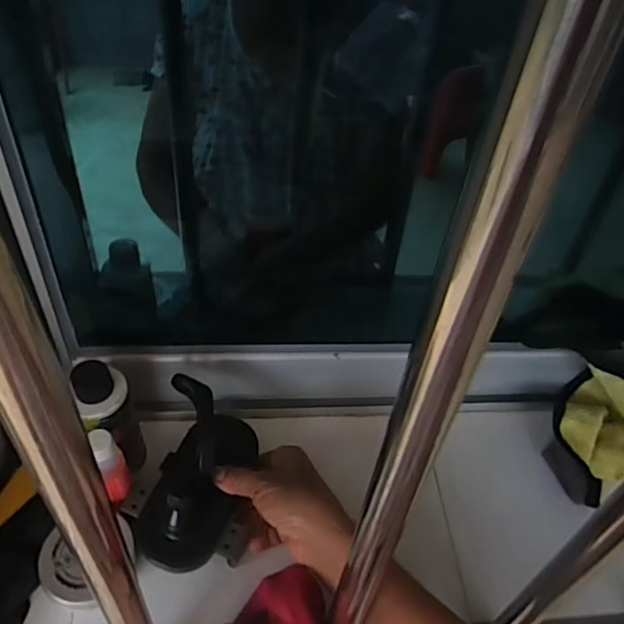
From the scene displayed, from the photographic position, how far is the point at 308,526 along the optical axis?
365 mm

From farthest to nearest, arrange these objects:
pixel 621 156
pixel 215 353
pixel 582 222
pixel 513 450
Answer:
pixel 582 222 > pixel 621 156 > pixel 513 450 > pixel 215 353

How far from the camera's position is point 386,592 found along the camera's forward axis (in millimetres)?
346

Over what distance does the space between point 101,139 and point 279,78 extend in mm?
1798

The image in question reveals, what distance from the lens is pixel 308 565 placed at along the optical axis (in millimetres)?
366

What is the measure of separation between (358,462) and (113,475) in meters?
0.238

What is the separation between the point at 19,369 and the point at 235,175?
66.3 cm

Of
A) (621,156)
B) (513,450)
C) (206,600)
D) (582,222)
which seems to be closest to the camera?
(206,600)

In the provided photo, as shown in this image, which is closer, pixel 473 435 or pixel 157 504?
pixel 157 504

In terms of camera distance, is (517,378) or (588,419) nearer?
(588,419)

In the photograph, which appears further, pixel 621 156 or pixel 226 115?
pixel 226 115

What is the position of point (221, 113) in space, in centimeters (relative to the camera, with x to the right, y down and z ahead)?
(-12.8, -27.9, 75.1)

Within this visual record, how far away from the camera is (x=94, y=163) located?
2.128 metres

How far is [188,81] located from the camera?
2.517 ft

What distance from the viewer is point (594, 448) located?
491mm

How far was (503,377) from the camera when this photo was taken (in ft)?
1.821

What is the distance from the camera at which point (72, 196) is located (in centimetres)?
58.5

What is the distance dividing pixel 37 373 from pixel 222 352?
0.328 metres

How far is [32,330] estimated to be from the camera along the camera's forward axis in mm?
143

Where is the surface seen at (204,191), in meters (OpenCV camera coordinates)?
(-0.160, -0.179, 0.797)

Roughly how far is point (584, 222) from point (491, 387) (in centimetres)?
28.3

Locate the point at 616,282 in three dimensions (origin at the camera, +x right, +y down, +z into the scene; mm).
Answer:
(346, -34, 615)

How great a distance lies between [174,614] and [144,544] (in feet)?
0.190
